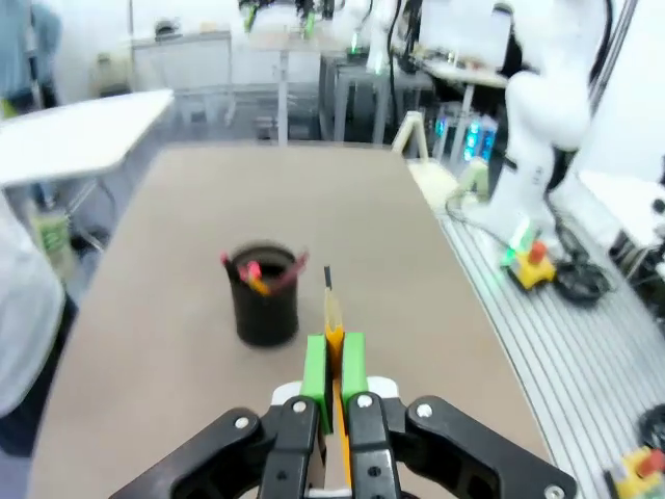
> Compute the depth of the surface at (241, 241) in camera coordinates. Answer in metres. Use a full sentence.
The scene depth at the surface at (241, 241) is 0.610 metres.
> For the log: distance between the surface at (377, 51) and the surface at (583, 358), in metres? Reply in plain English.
Straight-line distance, the surface at (377, 51) to the surface at (583, 358): 2.272 metres.
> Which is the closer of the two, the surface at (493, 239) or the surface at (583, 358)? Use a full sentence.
In the comparison between the surface at (493, 239) and the surface at (583, 358), the closer to the camera is the surface at (583, 358).
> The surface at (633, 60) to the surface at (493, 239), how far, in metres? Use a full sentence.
As the crow flies, the surface at (633, 60) to the surface at (493, 239) is 2.280 metres.
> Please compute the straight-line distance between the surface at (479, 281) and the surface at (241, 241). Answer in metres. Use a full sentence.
The actual distance between the surface at (479, 281) and the surface at (241, 241) is close to 0.507 metres.
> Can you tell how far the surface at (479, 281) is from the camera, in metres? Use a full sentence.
The distance from the camera to the surface at (479, 281) comes out to 0.786 metres.
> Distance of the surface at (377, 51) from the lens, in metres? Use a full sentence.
In camera coordinates, the surface at (377, 51) has a depth of 2.249 metres.
